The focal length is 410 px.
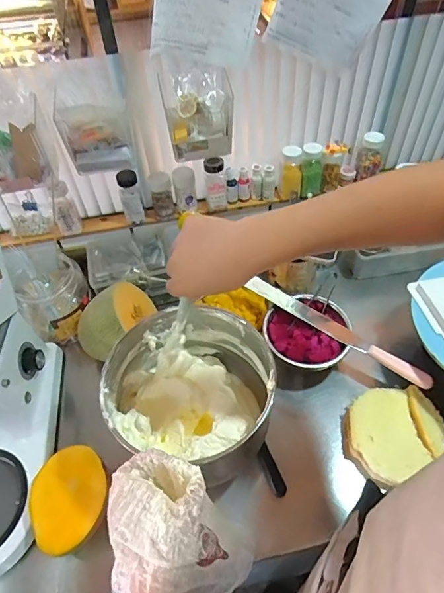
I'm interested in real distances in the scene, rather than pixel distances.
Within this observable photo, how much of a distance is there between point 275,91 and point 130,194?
0.328m

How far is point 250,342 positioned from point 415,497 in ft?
1.130

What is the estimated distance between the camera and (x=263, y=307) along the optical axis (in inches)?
32.99

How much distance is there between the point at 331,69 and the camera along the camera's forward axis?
28.40 inches

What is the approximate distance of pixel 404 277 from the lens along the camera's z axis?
886 mm

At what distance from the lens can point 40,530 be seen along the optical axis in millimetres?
566

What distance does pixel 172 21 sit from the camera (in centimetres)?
62.3

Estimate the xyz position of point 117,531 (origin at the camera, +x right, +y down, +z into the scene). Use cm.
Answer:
(-9.2, 20.9, 36.6)

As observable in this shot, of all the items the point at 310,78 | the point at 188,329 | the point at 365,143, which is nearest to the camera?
the point at 188,329

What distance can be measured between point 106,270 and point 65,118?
304 mm

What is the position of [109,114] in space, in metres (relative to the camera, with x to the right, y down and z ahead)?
(-0.175, -0.282, 0.641)

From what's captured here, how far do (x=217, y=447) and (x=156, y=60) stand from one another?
1.943 feet

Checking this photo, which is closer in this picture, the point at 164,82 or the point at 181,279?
the point at 181,279

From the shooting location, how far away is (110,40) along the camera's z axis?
63.9cm

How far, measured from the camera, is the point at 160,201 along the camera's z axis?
0.814 m

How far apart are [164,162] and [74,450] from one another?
0.535 meters

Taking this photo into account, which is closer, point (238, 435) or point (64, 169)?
point (238, 435)

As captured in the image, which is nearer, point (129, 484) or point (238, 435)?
point (129, 484)

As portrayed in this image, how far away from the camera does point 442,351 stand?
25.03 inches

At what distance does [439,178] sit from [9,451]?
2.349 ft

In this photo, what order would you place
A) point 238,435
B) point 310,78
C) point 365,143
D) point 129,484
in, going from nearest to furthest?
point 129,484, point 238,435, point 310,78, point 365,143

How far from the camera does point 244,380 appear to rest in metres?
0.692

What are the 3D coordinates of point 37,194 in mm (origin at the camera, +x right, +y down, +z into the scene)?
(-355, -195, 791)
